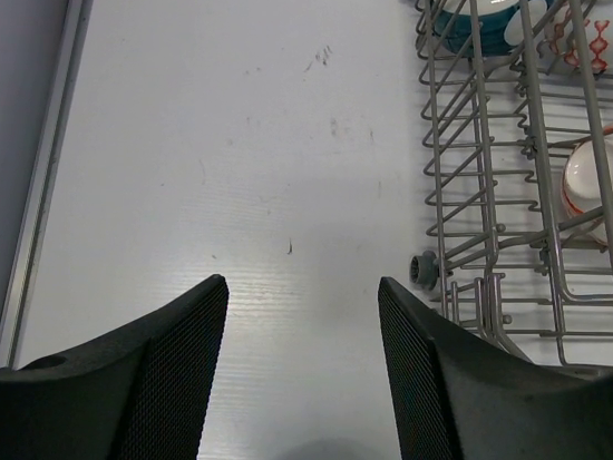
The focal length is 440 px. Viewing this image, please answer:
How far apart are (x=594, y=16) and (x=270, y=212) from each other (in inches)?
13.58

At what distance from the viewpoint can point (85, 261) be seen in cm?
39.2

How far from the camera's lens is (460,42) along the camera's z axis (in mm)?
408

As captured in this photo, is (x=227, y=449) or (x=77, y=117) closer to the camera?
(x=227, y=449)

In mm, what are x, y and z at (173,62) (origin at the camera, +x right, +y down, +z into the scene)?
(-138, -173, 454)

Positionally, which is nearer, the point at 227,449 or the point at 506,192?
the point at 227,449

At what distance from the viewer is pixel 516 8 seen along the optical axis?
1.181 feet

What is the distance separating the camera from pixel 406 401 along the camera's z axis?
0.104 m

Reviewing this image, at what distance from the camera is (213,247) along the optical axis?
403 millimetres

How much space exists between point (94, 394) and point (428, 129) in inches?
17.34

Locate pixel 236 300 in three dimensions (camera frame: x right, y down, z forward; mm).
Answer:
(-62, 63, 391)

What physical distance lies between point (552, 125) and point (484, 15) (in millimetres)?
155

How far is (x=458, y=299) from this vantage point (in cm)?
38.3

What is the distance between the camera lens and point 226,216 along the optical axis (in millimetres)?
412

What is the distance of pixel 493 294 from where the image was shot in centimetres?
25.0

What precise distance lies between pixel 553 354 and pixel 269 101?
14.51 inches

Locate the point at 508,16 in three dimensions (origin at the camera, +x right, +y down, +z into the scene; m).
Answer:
(0.172, -0.182, 0.365)

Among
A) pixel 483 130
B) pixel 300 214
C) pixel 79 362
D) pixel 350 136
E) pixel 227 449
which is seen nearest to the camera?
pixel 79 362

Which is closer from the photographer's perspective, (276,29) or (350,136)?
(350,136)

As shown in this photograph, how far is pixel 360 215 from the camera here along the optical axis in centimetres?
42.2

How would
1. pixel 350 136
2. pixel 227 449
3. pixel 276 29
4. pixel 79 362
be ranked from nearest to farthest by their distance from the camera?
1. pixel 79 362
2. pixel 227 449
3. pixel 350 136
4. pixel 276 29

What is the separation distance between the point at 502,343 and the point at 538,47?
1.041ft

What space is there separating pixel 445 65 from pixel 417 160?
0.102m
